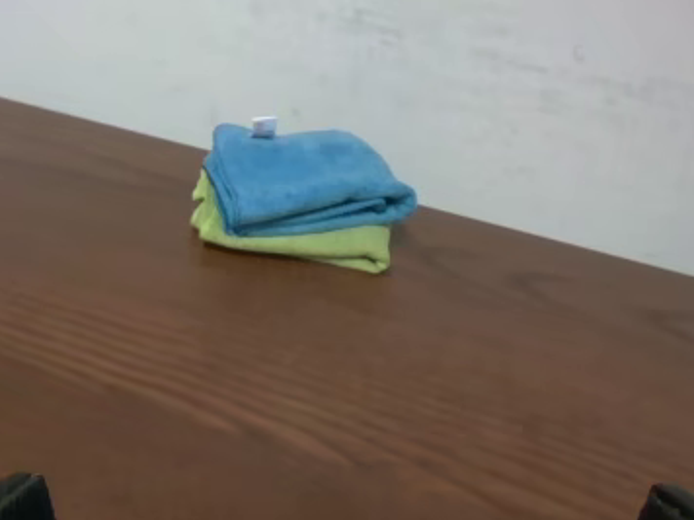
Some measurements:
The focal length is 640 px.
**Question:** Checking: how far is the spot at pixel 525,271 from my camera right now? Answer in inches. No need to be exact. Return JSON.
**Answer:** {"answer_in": 22}

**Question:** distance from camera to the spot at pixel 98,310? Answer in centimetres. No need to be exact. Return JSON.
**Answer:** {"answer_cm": 40}

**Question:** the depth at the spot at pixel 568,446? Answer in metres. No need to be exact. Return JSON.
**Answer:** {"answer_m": 0.37}

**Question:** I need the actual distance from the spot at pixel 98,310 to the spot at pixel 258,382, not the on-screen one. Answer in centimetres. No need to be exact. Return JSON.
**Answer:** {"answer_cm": 12}

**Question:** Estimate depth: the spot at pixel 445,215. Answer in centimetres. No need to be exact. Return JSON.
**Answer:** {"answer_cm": 62}

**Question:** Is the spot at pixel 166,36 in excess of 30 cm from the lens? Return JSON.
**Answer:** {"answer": true}

